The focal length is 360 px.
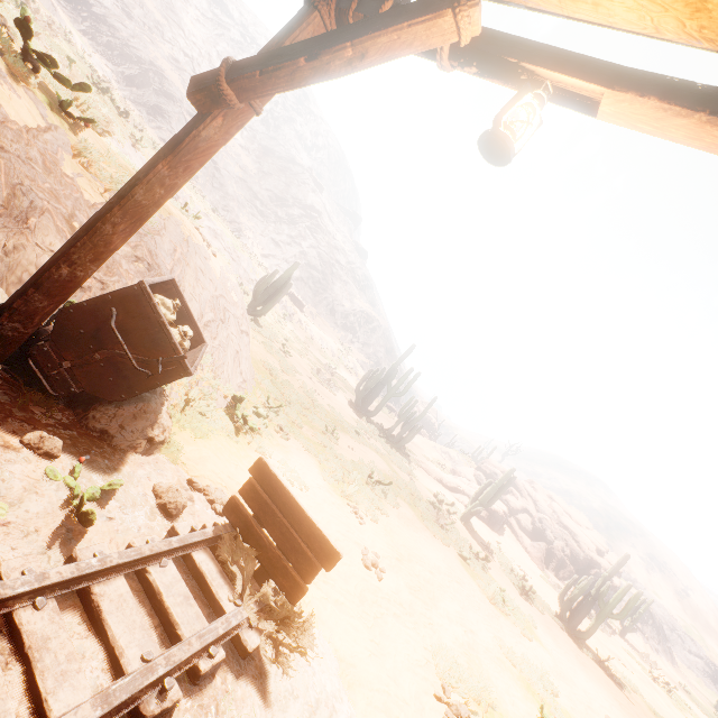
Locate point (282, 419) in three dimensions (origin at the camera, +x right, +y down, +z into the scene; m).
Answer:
(-2.03, 1.59, 9.48)

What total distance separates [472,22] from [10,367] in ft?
15.3

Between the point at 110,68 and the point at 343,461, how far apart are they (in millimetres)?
51281

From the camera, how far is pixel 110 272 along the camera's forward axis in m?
4.54

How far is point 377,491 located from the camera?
10.5 metres

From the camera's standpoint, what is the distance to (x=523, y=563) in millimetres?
20156

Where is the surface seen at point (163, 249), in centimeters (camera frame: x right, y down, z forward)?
(-314, -176, 576)

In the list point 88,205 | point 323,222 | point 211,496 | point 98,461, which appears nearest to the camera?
point 98,461

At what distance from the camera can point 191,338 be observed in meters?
4.94

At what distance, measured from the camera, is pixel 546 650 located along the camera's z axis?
9.93 m

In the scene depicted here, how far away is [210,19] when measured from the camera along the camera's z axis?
210 feet

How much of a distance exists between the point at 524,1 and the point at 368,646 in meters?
6.23

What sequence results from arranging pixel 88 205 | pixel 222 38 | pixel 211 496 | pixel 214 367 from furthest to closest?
1. pixel 222 38
2. pixel 214 367
3. pixel 88 205
4. pixel 211 496

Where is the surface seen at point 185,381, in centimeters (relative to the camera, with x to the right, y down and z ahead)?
(-288, 38, 596)

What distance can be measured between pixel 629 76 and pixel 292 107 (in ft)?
293

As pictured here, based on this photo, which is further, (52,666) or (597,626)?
(597,626)

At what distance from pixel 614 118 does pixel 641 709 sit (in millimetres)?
18644

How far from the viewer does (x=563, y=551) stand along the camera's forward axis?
2427 centimetres

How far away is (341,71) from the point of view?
8.27ft

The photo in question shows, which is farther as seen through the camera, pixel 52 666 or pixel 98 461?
pixel 98 461

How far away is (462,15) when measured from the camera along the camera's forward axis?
2139 mm

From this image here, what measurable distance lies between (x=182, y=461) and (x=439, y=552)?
27.6ft

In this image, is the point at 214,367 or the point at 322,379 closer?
the point at 214,367
